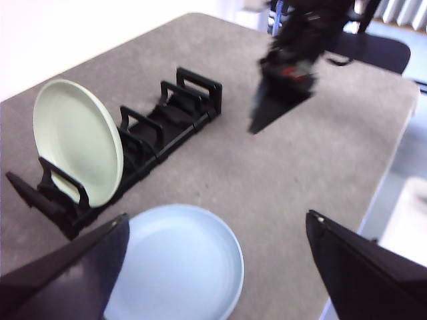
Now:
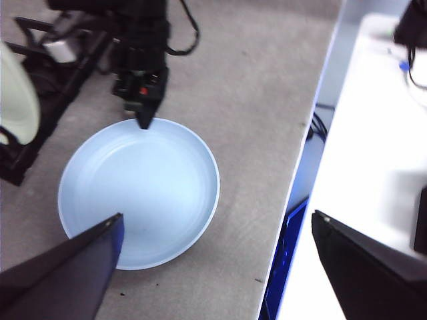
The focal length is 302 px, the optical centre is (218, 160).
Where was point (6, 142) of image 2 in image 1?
[78, 201]
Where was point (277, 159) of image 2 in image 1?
[312, 287]
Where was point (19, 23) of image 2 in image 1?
[123, 110]
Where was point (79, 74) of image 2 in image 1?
[155, 160]
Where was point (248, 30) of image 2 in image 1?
[303, 162]
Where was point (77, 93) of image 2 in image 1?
[147, 174]
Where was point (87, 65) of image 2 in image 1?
[163, 155]
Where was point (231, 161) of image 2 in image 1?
[267, 276]
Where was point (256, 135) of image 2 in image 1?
[295, 257]
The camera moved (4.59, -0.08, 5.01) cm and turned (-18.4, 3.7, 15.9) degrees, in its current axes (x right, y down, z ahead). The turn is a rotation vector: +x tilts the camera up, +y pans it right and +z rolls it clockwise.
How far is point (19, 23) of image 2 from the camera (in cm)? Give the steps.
Match in image 1: (123, 110)
Lens distortion: small
With the camera's turn undone = (123, 110) rotated by (18.4, -3.7, -15.9) degrees = (65, 36)
Parallax in x = 65 - 19 = 46 px
Pixels from centre = 65 - 218 = -153 px
Depth = (focal length * move right - pixels from centre * move ahead) / parallax = (302 * 4.59 - (-153) * 5.01) / 46 = (1386.18 - (-766.53)) / 46 = 2152.71 / 46 = 46.8 cm
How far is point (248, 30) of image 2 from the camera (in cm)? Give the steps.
Match in image 1: (303, 162)
Lens distortion: small
With the camera's turn undone = (303, 162) rotated by (18.4, -3.7, -15.9) degrees = (270, 41)
Parallax in x = 270 - 248 = 22 px
Pixels from centre = 270 - 218 = 52 px
Depth = (focal length * move right - pixels from centre * move ahead) / parallax = (302 * 4.59 - 52 * 5.01) / 22 = (1386.18 - 260.52) / 22 = 1125.66 / 22 = 51.2 cm
